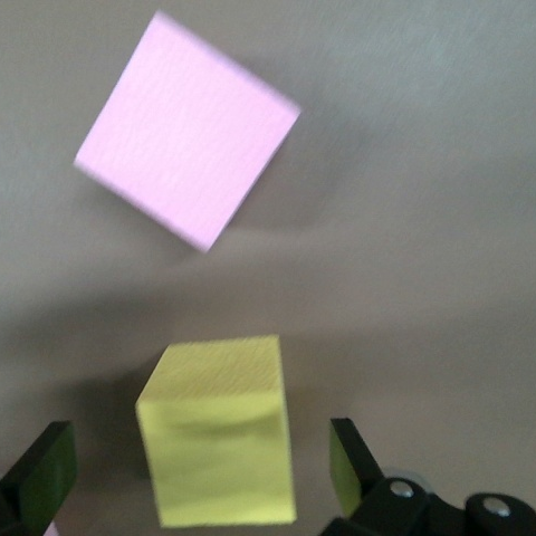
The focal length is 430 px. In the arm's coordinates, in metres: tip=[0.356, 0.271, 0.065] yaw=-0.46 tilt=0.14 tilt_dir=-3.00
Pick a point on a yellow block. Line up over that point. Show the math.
Yellow block: pixel (212, 399)
Where the gripper would land: (203, 423)
Offset right in the image ≈ 0.004 m
Offset up in the image ≈ 0.010 m
Image right, in the arm's axes = (cos(yaw), sin(yaw)) = (cos(-0.46), sin(-0.46)) = (0.896, -0.444)
Image up, in the arm's axes = (-sin(yaw), cos(yaw)) = (0.444, 0.896)
Move = offset right × image right + offset up × image up = 0.004 × (0.896, -0.444) + 0.010 × (0.444, 0.896) = (0.008, 0.007) m
Goal = tip + move = (0.356, 0.271) + (0.008, 0.007) = (0.364, 0.278) m
Length of the move = √(0.008² + 0.007²) = 0.011 m
Lined up before moving (within 0.02 m)? 0.011 < 0.02, so yes
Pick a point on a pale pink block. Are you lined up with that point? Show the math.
Pale pink block: pixel (188, 131)
Where the gripper would land: (203, 423)
Offset right in the image ≈ -0.003 m
Offset up in the image ≈ 0.108 m
Image right, in the arm's axes = (cos(yaw), sin(yaw)) = (cos(-0.46), sin(-0.46)) = (0.896, -0.444)
Image up, in the arm's axes = (-sin(yaw), cos(yaw)) = (0.444, 0.896)
Move = offset right × image right + offset up × image up = -0.003 × (0.896, -0.444) + 0.108 × (0.444, 0.896) = (0.045, 0.098) m
Goal = tip + move = (0.356, 0.271) + (0.045, 0.098) = (0.401, 0.369) m
Length of the move = √(0.045² + 0.098²) = 0.108 m
Lined up (within 0.02 m)? 0.108 ≥ 0.02, so no
